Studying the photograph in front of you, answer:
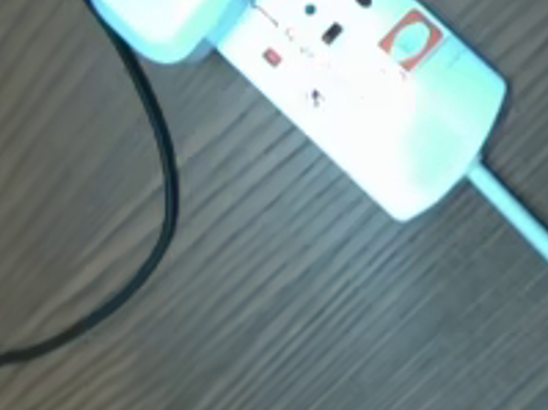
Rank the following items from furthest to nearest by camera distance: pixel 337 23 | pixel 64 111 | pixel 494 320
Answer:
1. pixel 64 111
2. pixel 494 320
3. pixel 337 23

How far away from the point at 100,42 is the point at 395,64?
0.132 m

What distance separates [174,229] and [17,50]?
10.6 centimetres

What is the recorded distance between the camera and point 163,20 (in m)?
0.316

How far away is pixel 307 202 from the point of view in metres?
0.372

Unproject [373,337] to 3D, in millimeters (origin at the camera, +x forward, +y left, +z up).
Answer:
(374, -41, -53)

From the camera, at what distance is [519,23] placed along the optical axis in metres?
0.342

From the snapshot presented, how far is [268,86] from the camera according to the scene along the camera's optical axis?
1.127ft

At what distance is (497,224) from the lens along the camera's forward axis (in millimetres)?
356

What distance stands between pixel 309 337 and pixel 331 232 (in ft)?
0.149

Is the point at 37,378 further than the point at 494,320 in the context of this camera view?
Yes

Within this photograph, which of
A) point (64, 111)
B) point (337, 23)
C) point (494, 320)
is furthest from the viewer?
point (64, 111)

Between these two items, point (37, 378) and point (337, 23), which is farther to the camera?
point (37, 378)

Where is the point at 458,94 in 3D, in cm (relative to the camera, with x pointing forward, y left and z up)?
(32.7, -6.8, 4.1)

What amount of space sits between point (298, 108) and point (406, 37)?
4.9 cm

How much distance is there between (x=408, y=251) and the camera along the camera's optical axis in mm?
366

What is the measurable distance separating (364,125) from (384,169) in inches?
0.71

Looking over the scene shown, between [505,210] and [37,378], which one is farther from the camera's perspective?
[37,378]

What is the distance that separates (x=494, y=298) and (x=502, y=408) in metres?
0.045

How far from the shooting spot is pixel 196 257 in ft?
1.267

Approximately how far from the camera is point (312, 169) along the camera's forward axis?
0.369m

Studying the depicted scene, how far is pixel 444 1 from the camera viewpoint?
347mm

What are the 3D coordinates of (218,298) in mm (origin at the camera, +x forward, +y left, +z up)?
(387, 23, -39)
